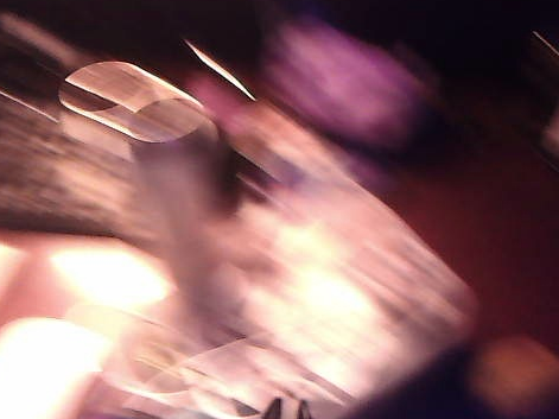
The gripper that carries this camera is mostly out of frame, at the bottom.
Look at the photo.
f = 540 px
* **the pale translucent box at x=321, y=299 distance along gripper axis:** 24.1 centimetres
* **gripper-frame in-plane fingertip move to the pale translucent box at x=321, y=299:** left by 0.8 centimetres, then down by 17.9 centimetres
